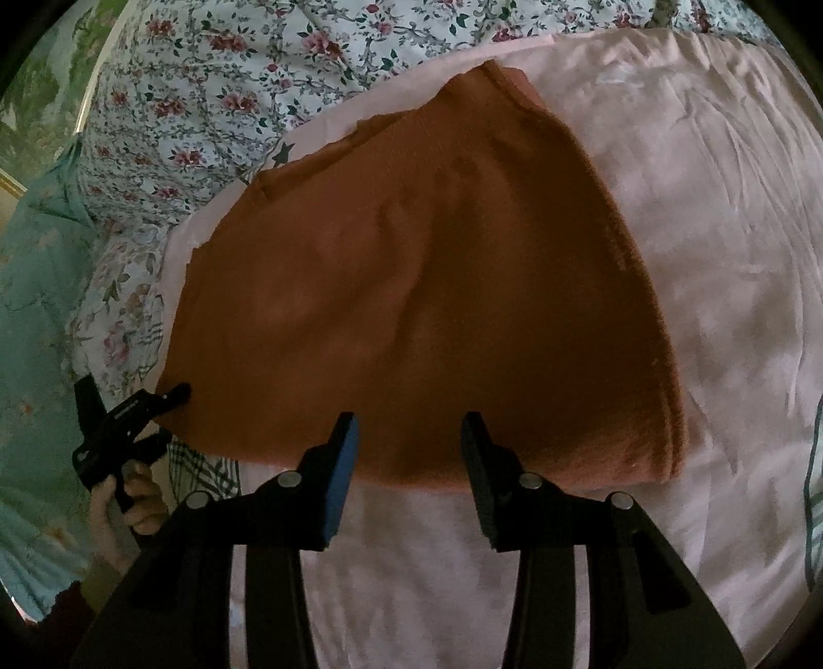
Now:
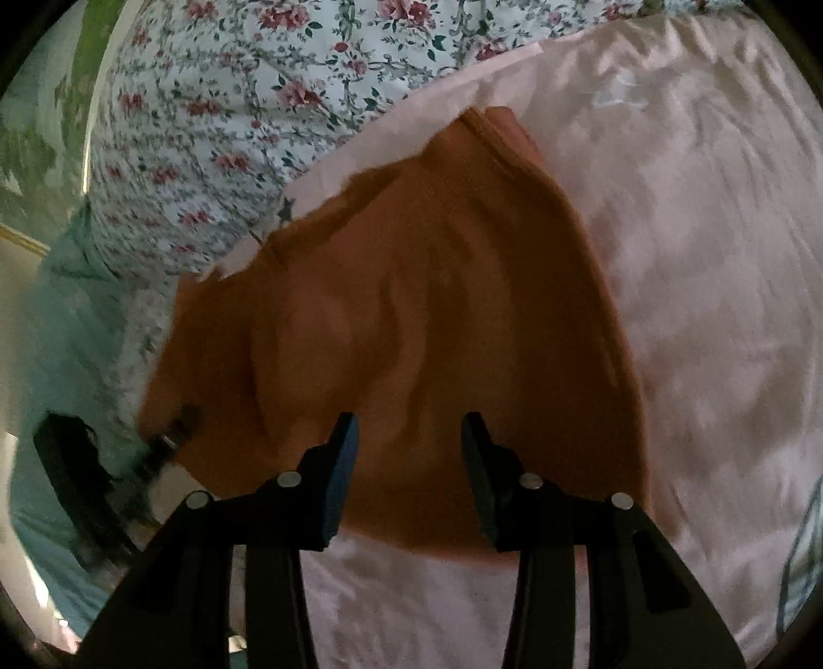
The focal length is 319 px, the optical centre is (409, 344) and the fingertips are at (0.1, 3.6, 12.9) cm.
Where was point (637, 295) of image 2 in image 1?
[636, 218]
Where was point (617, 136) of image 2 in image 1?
[617, 103]
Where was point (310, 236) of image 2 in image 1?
[306, 170]
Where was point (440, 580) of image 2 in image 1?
[429, 522]
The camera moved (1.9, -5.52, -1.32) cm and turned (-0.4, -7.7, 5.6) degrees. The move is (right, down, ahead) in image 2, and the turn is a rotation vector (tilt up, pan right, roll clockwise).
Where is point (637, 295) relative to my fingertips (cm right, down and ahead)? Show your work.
In image 1: (636, 218)
Lens distortion: too large to triangulate
Estimated depth ≈ 12.1 cm
Right of the camera ≈ 10.7 cm
Down from the camera ≈ -2.3 cm
Offset = (right, down, depth) - fingertips = (10.7, -2.3, 12.1) - (0.1, 3.6, 12.9) = (10.6, -5.9, -0.8) cm
Would the fingertips close on that exact spot? no
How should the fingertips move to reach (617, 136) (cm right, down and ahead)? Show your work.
In image 1: (617, 103)
Lens distortion: too large to triangulate
Estimated depth ≈ 12.5 cm
Right of the camera ≈ 12.0 cm
Down from the camera ≈ -12.0 cm
Offset = (right, down, depth) - fingertips = (12.0, -12.0, 12.5) - (0.1, 3.6, 12.9) = (11.9, -15.6, -0.4) cm
Would the fingertips close on that exact spot? no
